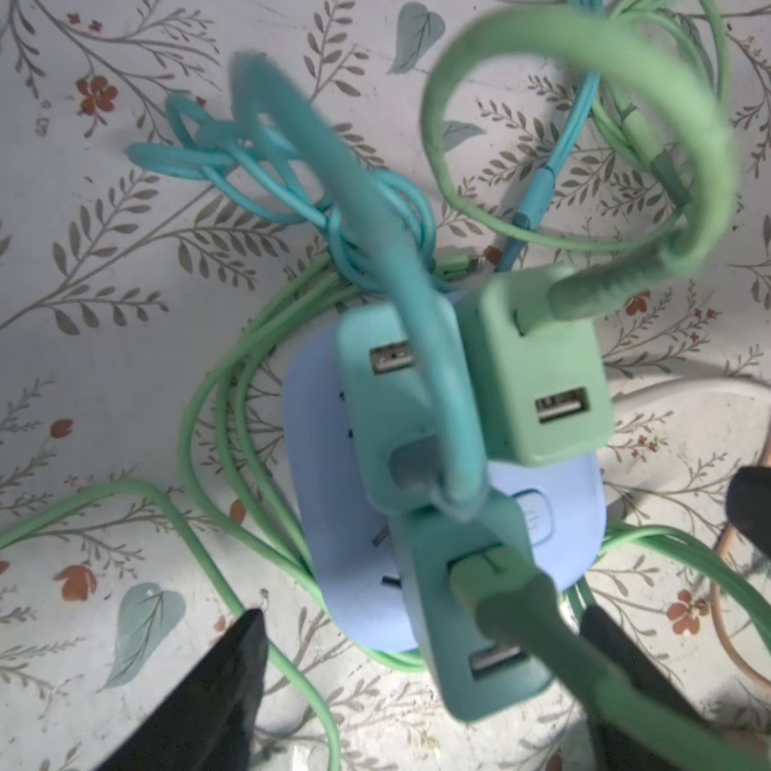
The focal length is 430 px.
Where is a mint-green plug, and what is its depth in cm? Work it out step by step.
Pixel: (538, 381)
Edges: (515, 272), (557, 461)
Apparent size = √((557 - 515)² + (461 - 272)²) = 194 px
Physical size ≈ 3.9 cm
Distance = focal length × physical size / apparent size = 430 × 3.9 / 194 = 8.6 cm
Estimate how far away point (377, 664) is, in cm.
15.8
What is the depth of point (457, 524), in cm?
8.8
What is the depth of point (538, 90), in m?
0.18
